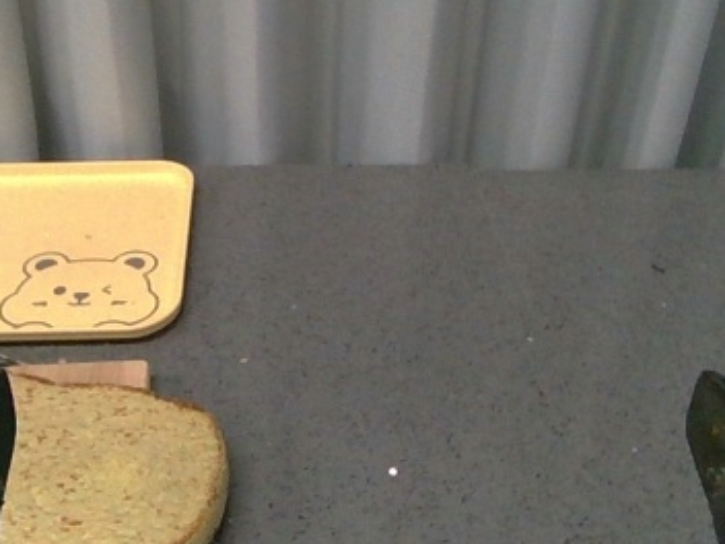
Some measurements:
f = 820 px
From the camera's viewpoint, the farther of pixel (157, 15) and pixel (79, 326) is pixel (157, 15).
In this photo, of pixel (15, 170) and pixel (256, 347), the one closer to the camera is pixel (256, 347).
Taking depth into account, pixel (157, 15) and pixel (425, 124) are 25.0 cm apart.
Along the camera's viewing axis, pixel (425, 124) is 72.5 cm out.
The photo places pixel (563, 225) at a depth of 66.7 cm.
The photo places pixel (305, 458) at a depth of 44.7 cm.
